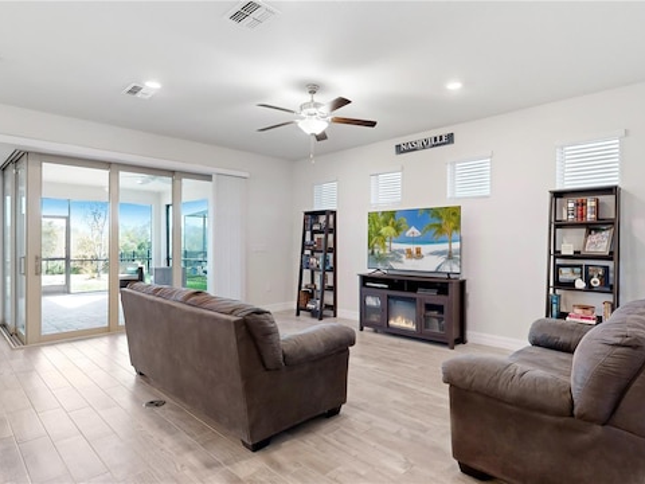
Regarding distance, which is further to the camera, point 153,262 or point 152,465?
point 153,262

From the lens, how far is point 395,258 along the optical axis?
5.66 metres

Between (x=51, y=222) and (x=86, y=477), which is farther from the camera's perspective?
(x=51, y=222)

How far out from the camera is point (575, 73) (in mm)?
3579

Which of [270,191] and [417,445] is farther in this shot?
[270,191]

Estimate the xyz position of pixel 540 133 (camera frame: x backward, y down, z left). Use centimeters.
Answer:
(-444, -125, -253)

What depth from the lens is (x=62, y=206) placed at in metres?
5.45

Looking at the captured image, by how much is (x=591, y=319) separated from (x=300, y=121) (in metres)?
3.53

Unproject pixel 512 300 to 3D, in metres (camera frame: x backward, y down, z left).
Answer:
(-4.68, 0.71, -2.31)

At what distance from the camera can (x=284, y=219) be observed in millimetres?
7689

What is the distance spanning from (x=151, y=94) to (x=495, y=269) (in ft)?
14.6

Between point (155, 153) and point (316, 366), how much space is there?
4.53 m

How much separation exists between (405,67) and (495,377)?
9.16 ft

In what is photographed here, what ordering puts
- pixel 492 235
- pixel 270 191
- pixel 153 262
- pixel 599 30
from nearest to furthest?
1. pixel 599 30
2. pixel 492 235
3. pixel 153 262
4. pixel 270 191

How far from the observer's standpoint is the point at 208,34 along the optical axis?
3.10 metres

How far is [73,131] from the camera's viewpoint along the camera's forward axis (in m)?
5.23

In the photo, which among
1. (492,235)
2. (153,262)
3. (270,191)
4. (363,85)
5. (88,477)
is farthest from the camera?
(270,191)

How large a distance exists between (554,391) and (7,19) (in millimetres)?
4211

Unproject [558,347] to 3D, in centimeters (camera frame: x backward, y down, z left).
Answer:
(-296, 81, -182)

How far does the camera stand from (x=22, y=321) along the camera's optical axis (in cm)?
544

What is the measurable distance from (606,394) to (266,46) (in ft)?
10.6

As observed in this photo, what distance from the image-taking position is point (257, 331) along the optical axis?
2.41m

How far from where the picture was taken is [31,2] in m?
2.76
